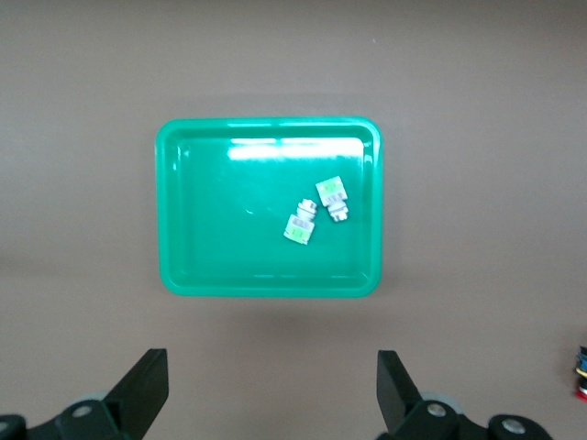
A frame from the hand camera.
direct distance the surface at (122, 176)–the green tray @ (203, 238) (cm) = 16
the surface at (559, 134) → the surface at (184, 126) length (cm) = 55
line length the surface at (515, 253) to the surface at (488, 92) (cm) = 25
depth of the green tray @ (203, 238) (cm) = 56
dist the surface at (530, 249) to the surface at (328, 173) (cm) = 33
